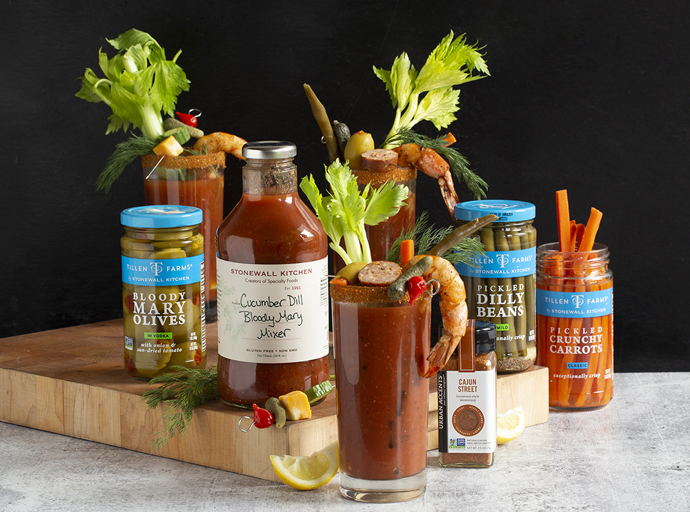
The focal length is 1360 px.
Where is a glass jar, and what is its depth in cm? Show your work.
Location: (270, 284)
Opposite edges: (268, 397), (272, 141)
Span in the image = √((272 - 268)² + (397 - 141)²) = 256 px
True span ≈ 21.0 cm
Distance = focal length · true span / span in the image = 1360 · 21.0 / 256 = 111.6 cm
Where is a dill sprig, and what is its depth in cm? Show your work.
Location: (448, 155)
Opposite edges: (400, 129), (488, 187)
Span in the image = √((488 - 400)² + (187 - 129)²) = 105 px
True span ≈ 10.4 cm
Distance = focal length · true span / span in the image = 1360 · 10.4 / 105 = 134.7 cm
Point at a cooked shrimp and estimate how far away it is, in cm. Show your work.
Location: (448, 310)
Opposite edges: (442, 366), (445, 259)
Span in the image = √((445 - 442)² + (366 - 259)²) = 107 px
True span ≈ 8.3 cm
Distance = focal length · true span / span in the image = 1360 · 8.3 / 107 = 105.5 cm
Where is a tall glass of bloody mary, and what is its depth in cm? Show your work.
Location: (381, 393)
Opposite edges: (377, 288), (386, 501)
Span in the image = √((386 - 377)² + (501 - 288)²) = 213 px
True span ≈ 16.5 cm
Distance = focal length · true span / span in the image = 1360 · 16.5 / 213 = 105.4 cm
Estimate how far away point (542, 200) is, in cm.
150.6
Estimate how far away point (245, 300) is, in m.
1.11
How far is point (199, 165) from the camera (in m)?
1.38
